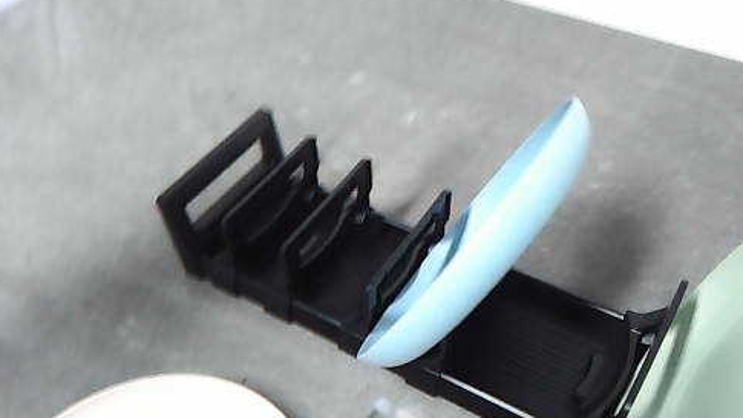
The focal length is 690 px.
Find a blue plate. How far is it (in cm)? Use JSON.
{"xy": [510, 210], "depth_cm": 31.7}
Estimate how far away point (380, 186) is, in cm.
58.3
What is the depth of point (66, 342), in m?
0.50
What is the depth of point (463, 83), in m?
0.66
